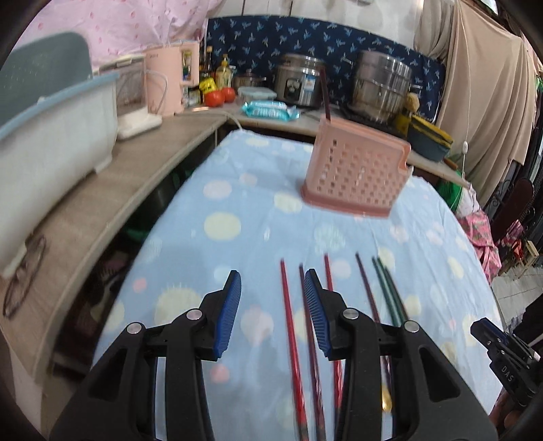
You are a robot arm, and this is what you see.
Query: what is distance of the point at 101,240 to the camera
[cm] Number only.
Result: 19.2
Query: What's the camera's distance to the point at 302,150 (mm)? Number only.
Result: 524
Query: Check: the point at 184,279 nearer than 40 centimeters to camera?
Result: yep
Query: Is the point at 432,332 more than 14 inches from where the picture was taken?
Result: nope
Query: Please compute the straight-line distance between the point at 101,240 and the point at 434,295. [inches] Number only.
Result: 19.0
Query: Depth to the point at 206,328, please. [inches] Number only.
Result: 2.8
